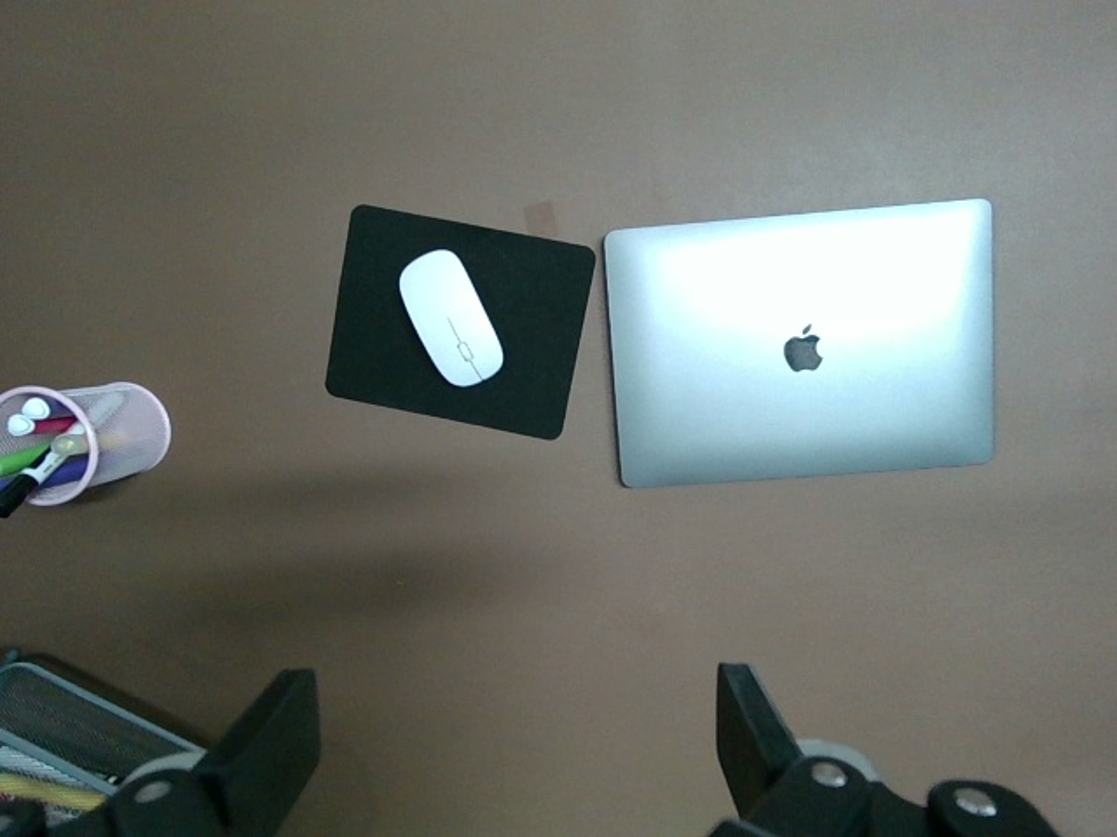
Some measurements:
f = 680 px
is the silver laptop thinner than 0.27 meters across yes
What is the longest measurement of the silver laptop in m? 0.300 meters
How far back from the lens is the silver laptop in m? 0.542 meters
